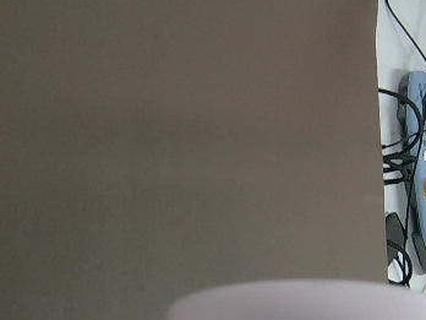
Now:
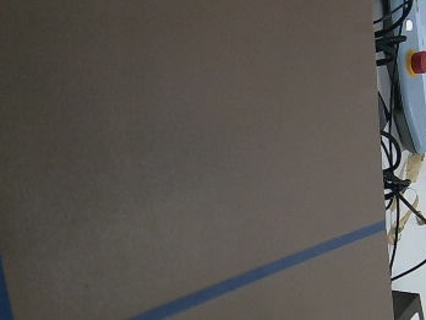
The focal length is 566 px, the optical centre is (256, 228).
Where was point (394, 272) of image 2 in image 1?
out of view
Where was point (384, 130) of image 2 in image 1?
[401, 249]
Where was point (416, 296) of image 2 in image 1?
out of view
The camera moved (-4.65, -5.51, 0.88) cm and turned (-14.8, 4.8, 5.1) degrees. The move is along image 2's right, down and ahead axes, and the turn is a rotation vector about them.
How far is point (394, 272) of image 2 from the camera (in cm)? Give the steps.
Match in image 1: out of view, so can't triangulate
Depth ≈ 81.6 cm
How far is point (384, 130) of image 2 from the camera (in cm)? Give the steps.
Match in image 1: (401, 249)
Lens distortion: small
Corrected for the turn = (401, 249) rotated by (14.8, -4.8, -5.1) degrees = (349, 91)
Disparity in y = 91 − 130 = -39 px
Pixels from centre = 91 − 228 = -137 px
Depth = (focal length × move down − pixels from centre × move ahead) / disparity = (566 × (-5.51) − (-137) × 0.88) / (-39) = (-3118.66 − (-120.56)) / (-39) = -2998.1 / (-39) = 76.9 cm
